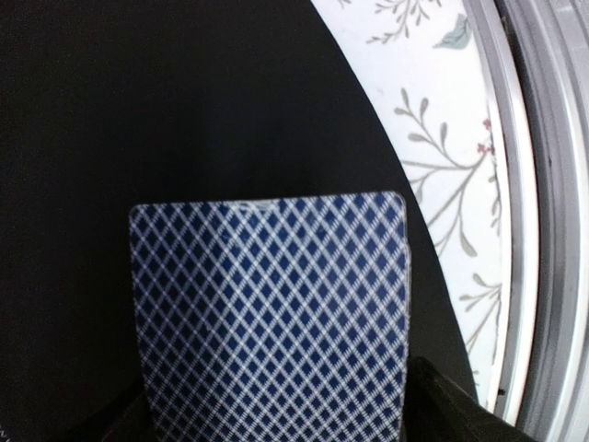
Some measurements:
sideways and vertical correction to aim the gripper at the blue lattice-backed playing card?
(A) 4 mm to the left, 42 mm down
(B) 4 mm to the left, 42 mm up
B
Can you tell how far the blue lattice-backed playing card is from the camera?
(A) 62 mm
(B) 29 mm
A
